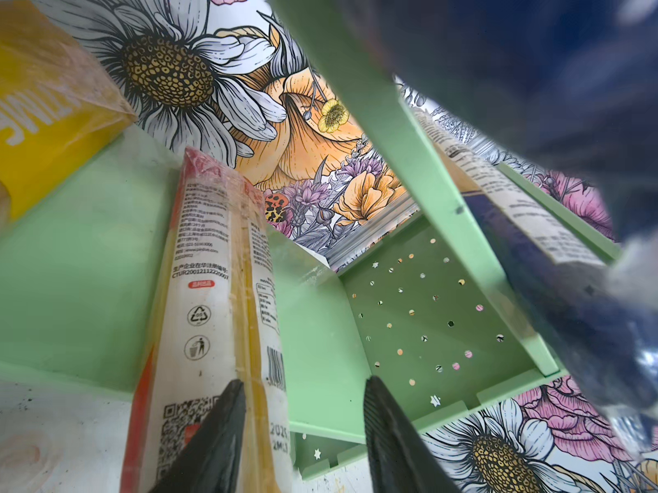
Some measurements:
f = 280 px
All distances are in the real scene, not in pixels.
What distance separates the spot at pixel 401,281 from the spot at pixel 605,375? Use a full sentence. The distance from the spot at pixel 401,281 to the spot at pixel 605,375 is 0.257 meters.
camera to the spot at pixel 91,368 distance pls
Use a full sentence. From the lens, the spot at pixel 91,368 is about 0.112 meters away.
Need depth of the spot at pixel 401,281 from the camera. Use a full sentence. From the lens, the spot at pixel 401,281 is about 0.350 meters away.
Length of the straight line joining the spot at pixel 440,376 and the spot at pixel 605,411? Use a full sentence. The distance separating the spot at pixel 440,376 and the spot at pixel 605,411 is roughly 0.161 meters.
